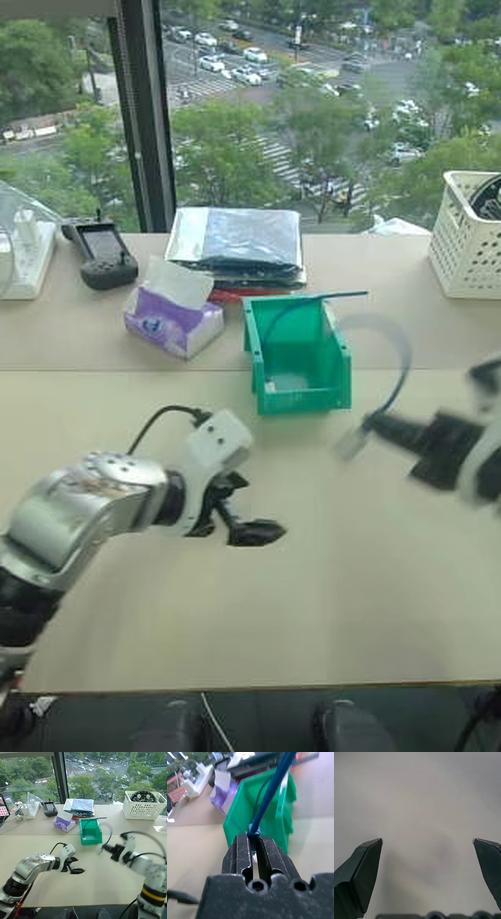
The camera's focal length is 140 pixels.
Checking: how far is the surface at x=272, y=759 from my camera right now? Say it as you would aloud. thirty-four centimetres
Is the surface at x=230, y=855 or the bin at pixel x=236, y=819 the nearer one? the surface at x=230, y=855
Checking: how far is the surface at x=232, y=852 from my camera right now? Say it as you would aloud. seven centimetres
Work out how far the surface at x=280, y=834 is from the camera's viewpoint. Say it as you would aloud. twenty-two centimetres
